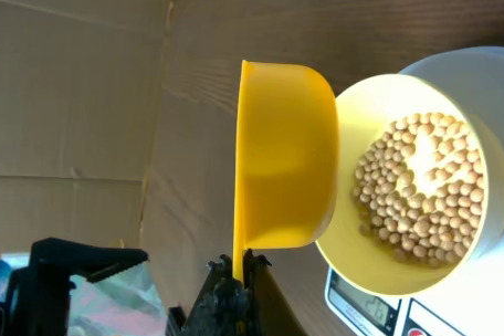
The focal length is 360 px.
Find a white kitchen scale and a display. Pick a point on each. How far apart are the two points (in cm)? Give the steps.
White kitchen scale: at (503, 312), depth ≈ 18.8 cm
Display: at (370, 304), depth ≈ 27.0 cm
Gap across the image ≈ 4.8 cm
Depth gap = 27.0 - 18.8 = 8.2 cm
Total distance = sqrt(gap across the image^2 + depth gap^2) = sqrt(4.8^2 + 8.2^2) = 9.5 cm
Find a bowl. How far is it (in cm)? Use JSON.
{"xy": [388, 96], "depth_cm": 20.8}
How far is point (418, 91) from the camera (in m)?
0.189
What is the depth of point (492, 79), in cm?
18.5
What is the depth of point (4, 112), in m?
0.802
